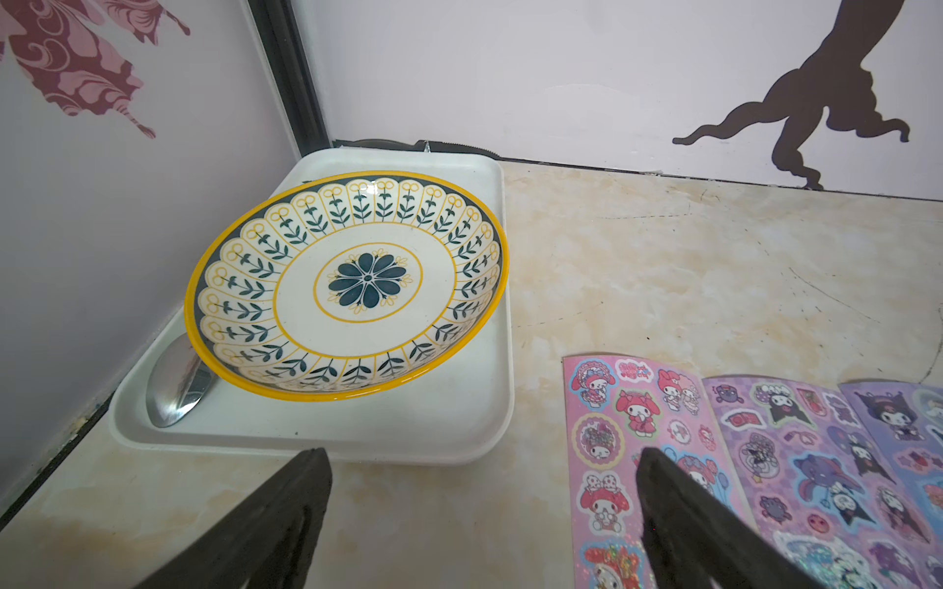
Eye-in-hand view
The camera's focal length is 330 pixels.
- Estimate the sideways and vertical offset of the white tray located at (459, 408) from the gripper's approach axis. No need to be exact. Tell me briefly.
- Shift 1 cm left and 5 cm down.
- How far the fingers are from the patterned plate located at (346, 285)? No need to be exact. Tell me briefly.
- It's 17 cm.
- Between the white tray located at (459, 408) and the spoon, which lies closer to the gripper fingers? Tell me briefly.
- The white tray is nearest.
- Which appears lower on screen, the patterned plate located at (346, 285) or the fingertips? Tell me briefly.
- In the photo, the fingertips appear lower than the patterned plate located at (346, 285).
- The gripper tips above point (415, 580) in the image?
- Yes.
